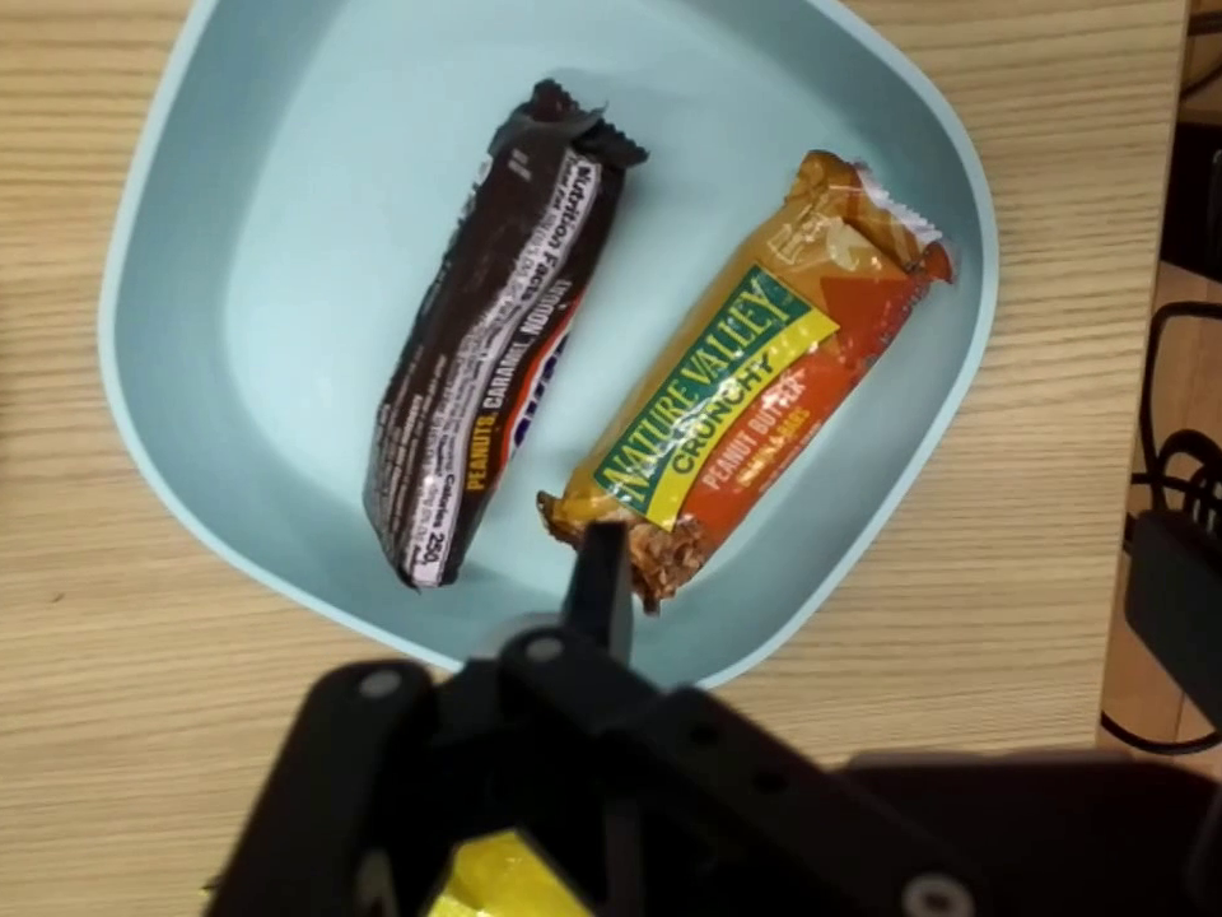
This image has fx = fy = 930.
Query: What's the real length of the dark-wrapped bar at (500, 344), longest dimension? Measure in mm. Reply in plain English.
Result: Approximately 119 mm.
Query: How far should the jaws open to grab the dark-wrapped bar at (500, 344)? Measure in mm. Reply in plain English.
Result: 33 mm, roughly.
Query: If I'm looking through this camera, how far away is the dark-wrapped bar at (500, 344)? Measure in mm. Reply in plain English.
Result: Depth: 214 mm.
Query: The turquoise tray is how far from the camera? Measure in mm. Reply in plain English.
Result: Estimated at 236 mm.
Query: From the orange-wrapped bar at (749, 371), how far is the turquoise tray at (304, 280)? Measure in mm. Reply in plain English.
Result: It's about 115 mm.
